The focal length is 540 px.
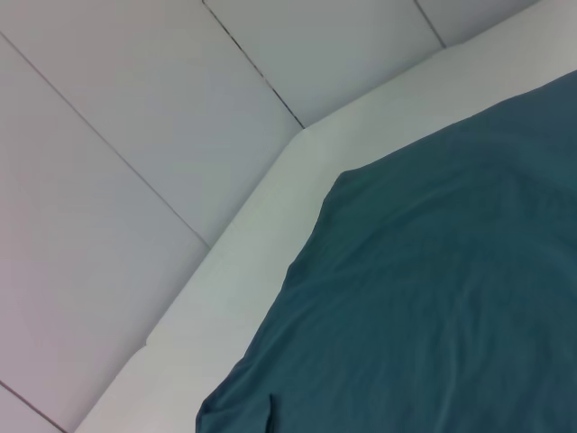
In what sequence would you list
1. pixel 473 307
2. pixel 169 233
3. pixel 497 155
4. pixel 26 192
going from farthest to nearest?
pixel 169 233 → pixel 26 192 → pixel 497 155 → pixel 473 307

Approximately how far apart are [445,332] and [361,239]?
21.8cm

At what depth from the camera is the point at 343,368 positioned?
466 mm

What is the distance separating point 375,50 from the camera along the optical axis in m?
1.002

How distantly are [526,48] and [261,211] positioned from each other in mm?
490

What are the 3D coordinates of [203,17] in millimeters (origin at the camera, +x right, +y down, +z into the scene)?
(-180, -401, 1099)

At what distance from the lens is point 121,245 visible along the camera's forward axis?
922 millimetres

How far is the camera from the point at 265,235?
861mm

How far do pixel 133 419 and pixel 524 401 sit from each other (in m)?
0.519

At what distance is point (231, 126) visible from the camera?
1.111 metres

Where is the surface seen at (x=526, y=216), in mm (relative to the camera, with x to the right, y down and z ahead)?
(191, -2, 453)

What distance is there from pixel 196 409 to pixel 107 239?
0.407m

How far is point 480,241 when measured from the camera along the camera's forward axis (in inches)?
18.41

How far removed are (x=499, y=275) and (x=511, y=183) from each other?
118 millimetres

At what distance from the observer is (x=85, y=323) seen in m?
0.865

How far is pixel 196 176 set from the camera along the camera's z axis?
1041mm

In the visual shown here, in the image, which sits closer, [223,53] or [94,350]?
[94,350]

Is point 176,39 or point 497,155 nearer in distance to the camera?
point 497,155

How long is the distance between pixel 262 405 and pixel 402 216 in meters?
0.246

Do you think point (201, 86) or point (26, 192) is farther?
point (201, 86)

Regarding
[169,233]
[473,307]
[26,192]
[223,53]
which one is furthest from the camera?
[223,53]

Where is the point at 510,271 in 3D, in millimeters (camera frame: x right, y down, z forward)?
(164, 41, 416)

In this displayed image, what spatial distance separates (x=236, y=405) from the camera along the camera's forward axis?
53.1cm
